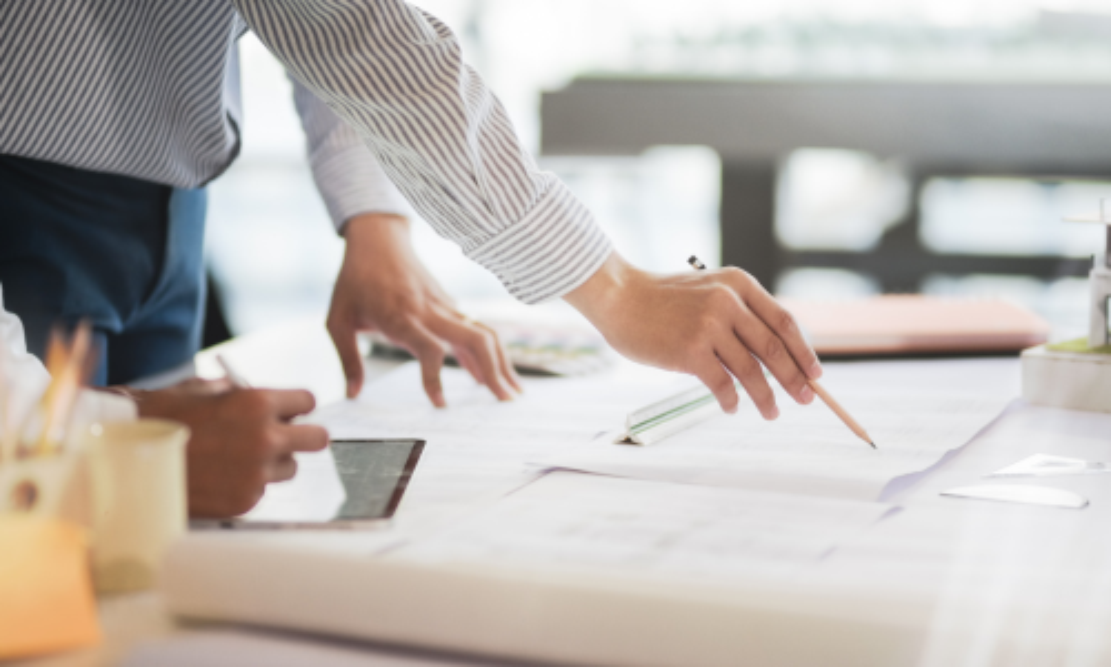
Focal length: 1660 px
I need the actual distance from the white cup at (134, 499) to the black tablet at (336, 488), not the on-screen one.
17.4 centimeters
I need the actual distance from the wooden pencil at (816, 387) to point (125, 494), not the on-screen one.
52.0 centimeters
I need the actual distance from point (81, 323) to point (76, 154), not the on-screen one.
14.3 centimeters
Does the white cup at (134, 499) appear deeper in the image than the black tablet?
No
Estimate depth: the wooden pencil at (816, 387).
118.8 centimeters
